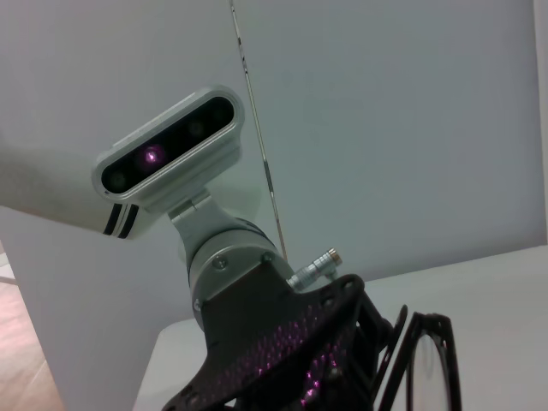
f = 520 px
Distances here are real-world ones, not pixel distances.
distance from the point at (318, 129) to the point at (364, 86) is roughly 0.081m
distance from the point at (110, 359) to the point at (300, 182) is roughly 0.385m
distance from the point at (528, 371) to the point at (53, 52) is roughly 0.637m
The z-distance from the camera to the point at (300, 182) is 0.714m.
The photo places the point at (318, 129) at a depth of 0.691m.
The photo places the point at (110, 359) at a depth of 0.773m.
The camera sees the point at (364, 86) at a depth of 0.678m.
